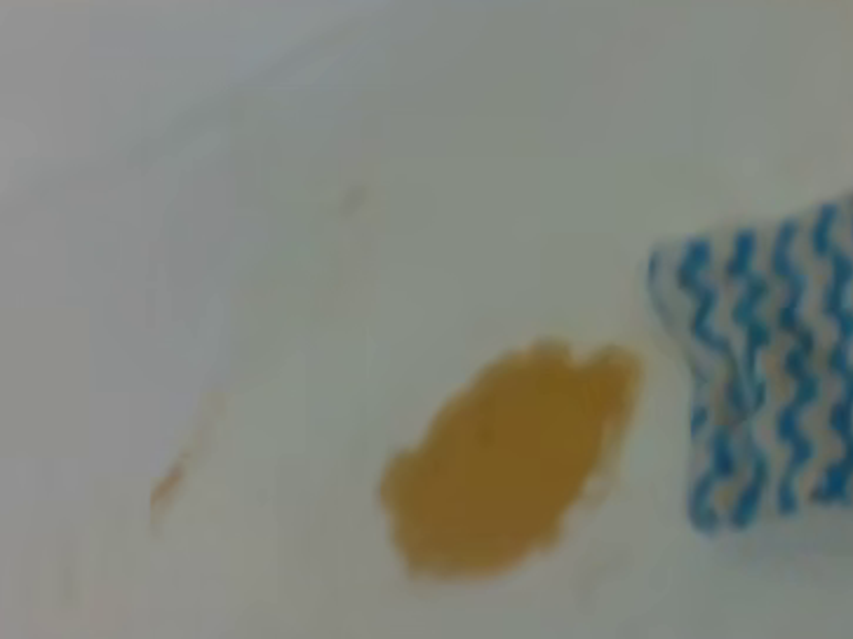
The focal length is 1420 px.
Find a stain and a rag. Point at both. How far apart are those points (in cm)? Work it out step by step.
Stain: at (506, 459), depth ≈ 45.4 cm
Rag: at (851, 355), depth ≈ 38.0 cm
Difference in the image plane ≈ 9.6 cm
Depth difference = 45.4 - 38.0 = 7.4 cm
Total distance = sqrt(difference in the image plane^2 + depth difference^2) = sqrt(9.6^2 + 7.4^2) = 12.1 cm
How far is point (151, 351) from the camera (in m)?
0.589
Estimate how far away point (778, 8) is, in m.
0.476
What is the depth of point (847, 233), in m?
0.415
